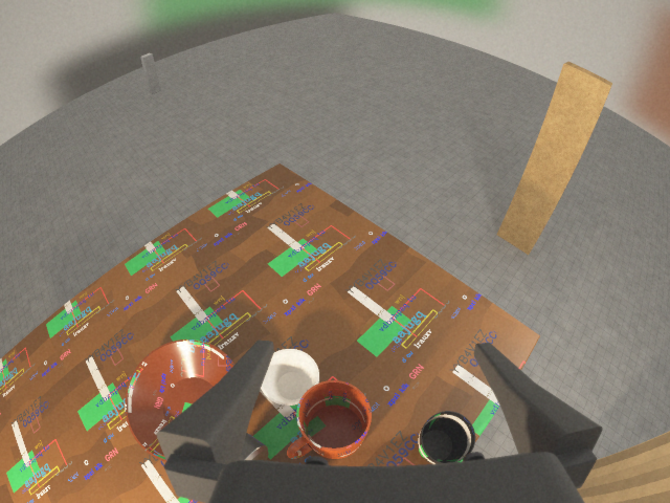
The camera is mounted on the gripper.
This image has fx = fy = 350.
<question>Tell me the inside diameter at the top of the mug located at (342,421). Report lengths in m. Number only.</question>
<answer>0.077</answer>
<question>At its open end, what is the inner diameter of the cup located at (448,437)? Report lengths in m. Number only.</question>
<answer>0.065</answer>
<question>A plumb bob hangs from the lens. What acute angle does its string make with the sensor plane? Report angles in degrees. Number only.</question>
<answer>49</answer>
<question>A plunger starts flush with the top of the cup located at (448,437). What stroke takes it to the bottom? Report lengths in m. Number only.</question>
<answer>0.062</answer>
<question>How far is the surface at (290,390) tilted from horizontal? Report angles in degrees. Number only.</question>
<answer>0</answer>
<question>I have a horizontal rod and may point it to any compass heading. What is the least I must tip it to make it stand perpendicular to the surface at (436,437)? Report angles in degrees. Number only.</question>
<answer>90</answer>
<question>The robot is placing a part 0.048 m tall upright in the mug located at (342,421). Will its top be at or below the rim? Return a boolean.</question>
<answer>true</answer>
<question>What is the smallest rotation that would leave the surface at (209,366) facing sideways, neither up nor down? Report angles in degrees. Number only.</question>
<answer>49</answer>
